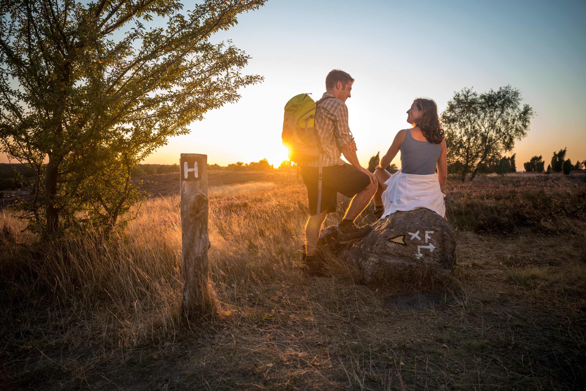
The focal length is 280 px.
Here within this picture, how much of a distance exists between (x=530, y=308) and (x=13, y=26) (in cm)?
752

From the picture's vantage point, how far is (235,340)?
260 centimetres

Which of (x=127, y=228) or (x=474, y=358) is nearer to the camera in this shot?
(x=474, y=358)

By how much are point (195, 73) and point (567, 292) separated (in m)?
6.17

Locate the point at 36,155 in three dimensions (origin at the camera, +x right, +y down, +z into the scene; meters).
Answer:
(-3.97, -0.62, 4.35)

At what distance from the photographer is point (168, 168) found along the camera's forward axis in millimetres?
44312

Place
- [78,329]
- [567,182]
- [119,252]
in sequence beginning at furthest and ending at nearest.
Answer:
[567,182] → [119,252] → [78,329]

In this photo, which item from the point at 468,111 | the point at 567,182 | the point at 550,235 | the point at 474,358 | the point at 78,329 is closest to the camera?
the point at 474,358

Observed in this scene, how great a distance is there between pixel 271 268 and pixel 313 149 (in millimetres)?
1983

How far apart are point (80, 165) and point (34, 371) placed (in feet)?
10.1

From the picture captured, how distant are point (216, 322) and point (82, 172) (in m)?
3.38

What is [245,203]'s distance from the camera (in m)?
11.7

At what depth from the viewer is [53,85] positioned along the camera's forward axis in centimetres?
406

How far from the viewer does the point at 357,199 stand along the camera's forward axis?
3996mm

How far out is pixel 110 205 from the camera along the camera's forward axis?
5.25m

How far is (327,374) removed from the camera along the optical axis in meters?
2.13

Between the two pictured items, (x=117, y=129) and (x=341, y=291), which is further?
(x=117, y=129)

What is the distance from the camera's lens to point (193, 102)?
4.98 metres

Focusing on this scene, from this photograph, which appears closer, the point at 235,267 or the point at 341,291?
the point at 341,291

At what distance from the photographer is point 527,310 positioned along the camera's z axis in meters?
3.02

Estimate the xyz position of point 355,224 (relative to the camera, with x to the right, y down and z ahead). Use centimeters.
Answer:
(96, 45, 435)

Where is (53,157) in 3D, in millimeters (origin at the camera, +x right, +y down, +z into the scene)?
(-3414, -545, 4016)

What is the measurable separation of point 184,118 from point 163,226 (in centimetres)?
256
